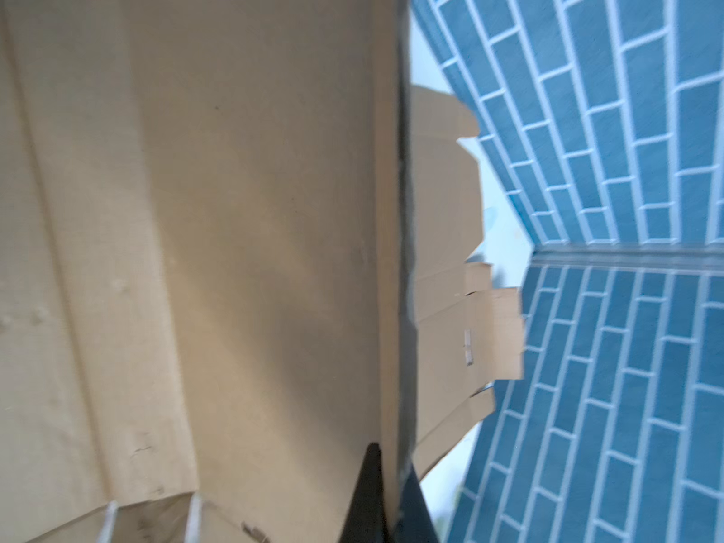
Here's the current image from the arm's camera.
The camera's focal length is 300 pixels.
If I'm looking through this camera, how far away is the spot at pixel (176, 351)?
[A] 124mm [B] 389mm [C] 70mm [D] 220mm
D
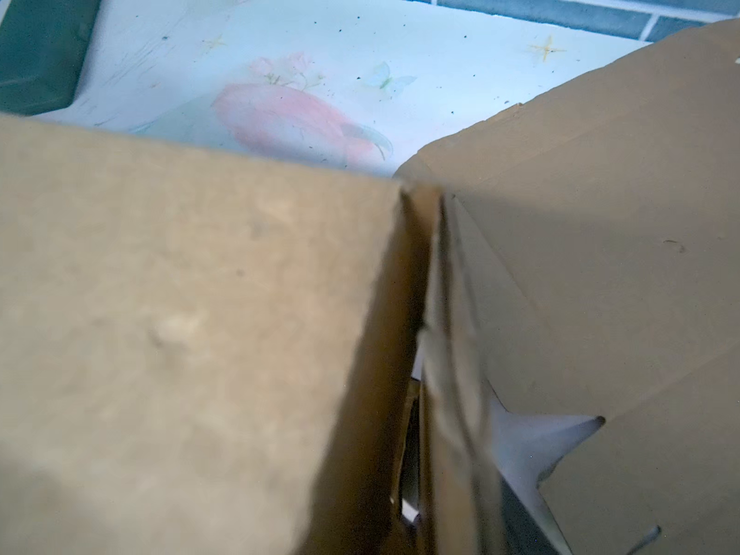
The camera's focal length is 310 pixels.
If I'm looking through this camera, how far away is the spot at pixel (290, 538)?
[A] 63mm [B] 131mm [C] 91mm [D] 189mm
A
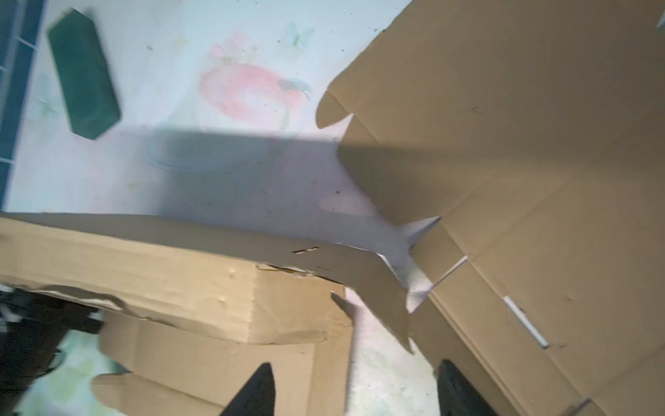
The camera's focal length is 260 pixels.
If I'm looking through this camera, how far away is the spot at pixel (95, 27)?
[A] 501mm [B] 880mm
A
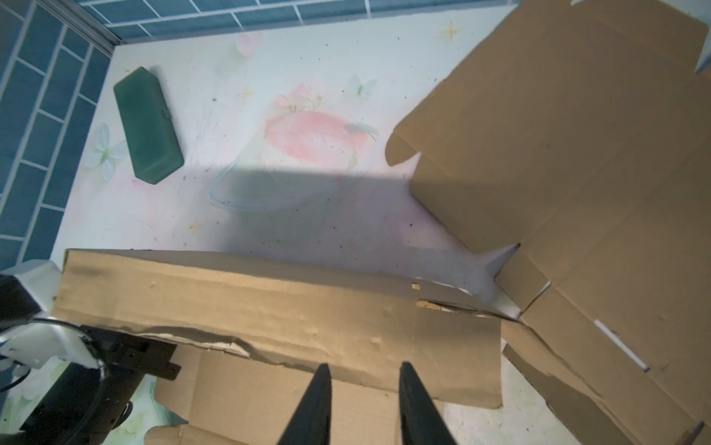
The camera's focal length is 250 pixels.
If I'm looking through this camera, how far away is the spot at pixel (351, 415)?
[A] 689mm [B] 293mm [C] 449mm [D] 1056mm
B
